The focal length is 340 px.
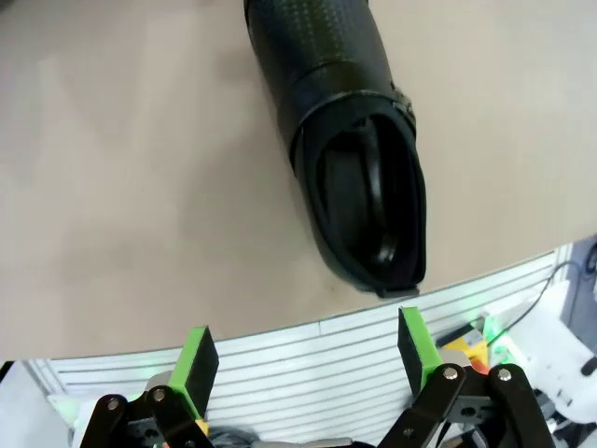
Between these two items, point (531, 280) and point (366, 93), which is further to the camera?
point (531, 280)

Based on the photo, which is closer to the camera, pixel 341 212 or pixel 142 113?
pixel 341 212

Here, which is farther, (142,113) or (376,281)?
(142,113)

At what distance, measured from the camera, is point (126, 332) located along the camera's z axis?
0.284m

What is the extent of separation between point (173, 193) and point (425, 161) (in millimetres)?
207

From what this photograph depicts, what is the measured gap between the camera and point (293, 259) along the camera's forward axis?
11.21 inches

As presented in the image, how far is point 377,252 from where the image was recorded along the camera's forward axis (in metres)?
0.209

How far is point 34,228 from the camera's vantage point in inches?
9.17

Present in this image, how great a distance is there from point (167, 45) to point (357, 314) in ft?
1.395

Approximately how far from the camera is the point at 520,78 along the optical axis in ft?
0.840

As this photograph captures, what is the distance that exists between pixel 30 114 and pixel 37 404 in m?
0.590

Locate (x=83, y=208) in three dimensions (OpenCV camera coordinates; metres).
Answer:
(-0.178, -0.017, 0.237)

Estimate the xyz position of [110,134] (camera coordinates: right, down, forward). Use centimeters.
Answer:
(-14.4, -7.1, 22.2)

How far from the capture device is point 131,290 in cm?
27.0

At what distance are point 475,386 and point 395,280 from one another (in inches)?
4.24

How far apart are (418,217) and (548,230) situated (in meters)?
0.257

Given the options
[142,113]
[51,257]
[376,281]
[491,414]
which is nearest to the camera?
[491,414]

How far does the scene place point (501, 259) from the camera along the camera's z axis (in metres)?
0.329

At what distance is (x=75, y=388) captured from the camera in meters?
0.465

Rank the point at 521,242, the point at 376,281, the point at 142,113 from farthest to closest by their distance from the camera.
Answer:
the point at 521,242
the point at 142,113
the point at 376,281

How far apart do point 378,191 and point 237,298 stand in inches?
6.27

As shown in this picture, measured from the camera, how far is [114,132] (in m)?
0.222

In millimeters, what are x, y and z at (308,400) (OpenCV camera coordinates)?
(11, 302, 547)
